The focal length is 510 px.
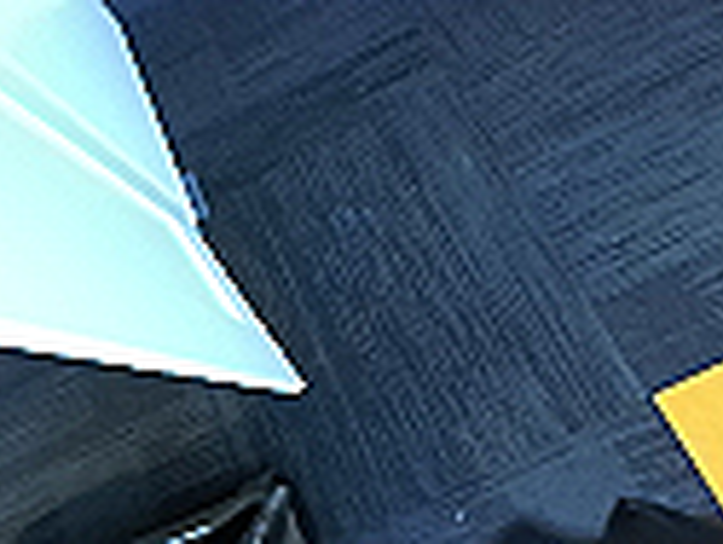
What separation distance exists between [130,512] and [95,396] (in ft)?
0.655

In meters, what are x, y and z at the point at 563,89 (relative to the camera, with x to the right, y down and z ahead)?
(0.350, -0.315, 0.872)

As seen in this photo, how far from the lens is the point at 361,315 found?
2.709ft

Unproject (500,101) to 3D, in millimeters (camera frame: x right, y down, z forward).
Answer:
(244, -300, 888)

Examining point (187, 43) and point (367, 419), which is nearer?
point (367, 419)

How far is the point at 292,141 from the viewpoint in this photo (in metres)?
0.941

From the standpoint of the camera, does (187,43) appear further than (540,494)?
Yes

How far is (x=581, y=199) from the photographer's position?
81.2cm

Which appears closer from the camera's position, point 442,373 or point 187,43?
point 442,373

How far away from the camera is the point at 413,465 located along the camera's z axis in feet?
2.469

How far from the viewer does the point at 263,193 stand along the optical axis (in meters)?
0.919

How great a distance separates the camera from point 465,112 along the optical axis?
2.932 ft

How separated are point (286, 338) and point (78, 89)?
48.7 cm

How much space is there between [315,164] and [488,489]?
1.987ft

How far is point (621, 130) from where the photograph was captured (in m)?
0.832

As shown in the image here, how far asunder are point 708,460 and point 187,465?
766mm

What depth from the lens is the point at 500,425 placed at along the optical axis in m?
0.745

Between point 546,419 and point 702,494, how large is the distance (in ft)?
0.725

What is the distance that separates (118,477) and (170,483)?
9.1cm

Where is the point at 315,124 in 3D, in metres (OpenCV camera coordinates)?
(-0.086, -0.275, 0.943)

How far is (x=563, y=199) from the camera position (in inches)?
32.20
